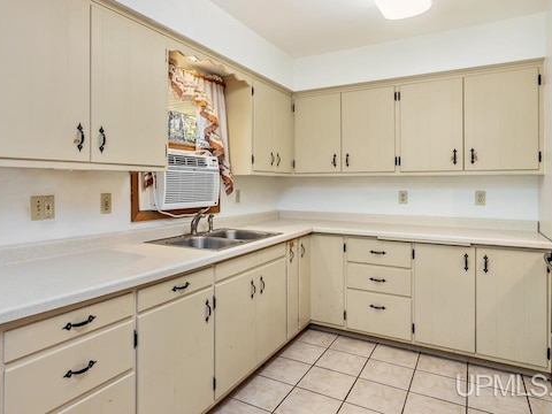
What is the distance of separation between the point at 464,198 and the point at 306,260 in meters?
1.40

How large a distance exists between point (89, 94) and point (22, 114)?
1.05 feet

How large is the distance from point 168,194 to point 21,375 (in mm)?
1435

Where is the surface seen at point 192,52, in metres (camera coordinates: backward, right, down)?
(-2.28, -0.51, -0.94)

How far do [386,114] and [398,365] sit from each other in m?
1.94

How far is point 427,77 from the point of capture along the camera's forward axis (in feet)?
10.1

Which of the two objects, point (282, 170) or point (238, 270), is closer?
point (238, 270)

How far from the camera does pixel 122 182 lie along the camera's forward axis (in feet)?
7.10

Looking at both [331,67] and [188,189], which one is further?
[331,67]

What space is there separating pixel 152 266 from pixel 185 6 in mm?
1542

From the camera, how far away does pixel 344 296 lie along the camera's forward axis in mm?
3080

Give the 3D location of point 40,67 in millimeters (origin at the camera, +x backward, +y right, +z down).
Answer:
(-1422, -925, -550)

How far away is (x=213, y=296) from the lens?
194 centimetres

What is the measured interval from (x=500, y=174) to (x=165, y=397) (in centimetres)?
272

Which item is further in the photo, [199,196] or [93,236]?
[199,196]

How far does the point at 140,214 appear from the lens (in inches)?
89.4

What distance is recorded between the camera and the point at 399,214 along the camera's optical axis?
11.4ft

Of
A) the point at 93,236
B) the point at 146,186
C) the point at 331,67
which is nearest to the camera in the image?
the point at 93,236

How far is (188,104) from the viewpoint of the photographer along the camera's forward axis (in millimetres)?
2672

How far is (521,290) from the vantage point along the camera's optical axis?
2.56 metres

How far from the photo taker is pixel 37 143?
142 centimetres

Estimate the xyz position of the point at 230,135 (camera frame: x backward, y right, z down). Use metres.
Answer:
(-3.07, -0.37, -0.59)

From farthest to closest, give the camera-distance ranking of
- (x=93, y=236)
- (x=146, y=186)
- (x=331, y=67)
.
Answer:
(x=331, y=67) → (x=146, y=186) → (x=93, y=236)
